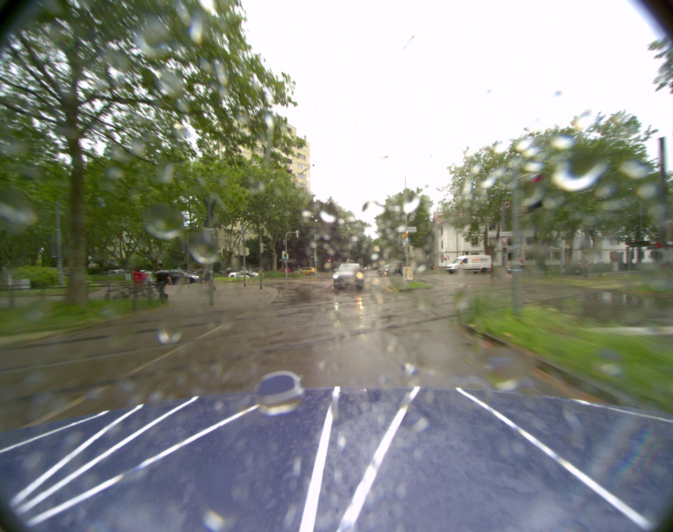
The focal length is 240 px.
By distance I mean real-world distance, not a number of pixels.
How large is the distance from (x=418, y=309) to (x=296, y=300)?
5.85 metres

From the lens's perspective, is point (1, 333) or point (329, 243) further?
point (329, 243)

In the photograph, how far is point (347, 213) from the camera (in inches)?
2239

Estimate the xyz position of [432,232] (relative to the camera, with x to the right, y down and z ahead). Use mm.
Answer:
(25875, -9701, 64459)

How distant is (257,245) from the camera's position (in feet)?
166

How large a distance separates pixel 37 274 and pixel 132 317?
674 inches

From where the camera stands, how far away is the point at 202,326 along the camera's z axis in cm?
679

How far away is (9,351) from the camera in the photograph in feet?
16.3

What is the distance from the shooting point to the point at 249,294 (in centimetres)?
1358

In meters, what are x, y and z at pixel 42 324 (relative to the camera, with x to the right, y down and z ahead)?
(-8.27, 1.57, 6.62)

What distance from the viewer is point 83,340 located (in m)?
5.71

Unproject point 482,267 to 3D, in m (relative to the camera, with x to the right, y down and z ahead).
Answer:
(19.69, -0.21, 32.14)

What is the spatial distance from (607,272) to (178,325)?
33488mm

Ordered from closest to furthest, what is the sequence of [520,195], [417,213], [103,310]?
1. [520,195]
2. [103,310]
3. [417,213]

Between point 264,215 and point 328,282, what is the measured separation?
1988cm

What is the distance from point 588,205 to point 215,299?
31.3m

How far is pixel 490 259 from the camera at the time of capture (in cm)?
3247

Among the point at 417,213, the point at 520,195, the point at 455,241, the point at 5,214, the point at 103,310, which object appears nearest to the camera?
the point at 520,195

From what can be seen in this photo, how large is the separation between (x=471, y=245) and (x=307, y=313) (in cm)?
4782

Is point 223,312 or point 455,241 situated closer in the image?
point 223,312

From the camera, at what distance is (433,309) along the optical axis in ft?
26.0

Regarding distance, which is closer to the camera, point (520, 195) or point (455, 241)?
point (520, 195)

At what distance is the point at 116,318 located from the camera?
7.61 metres
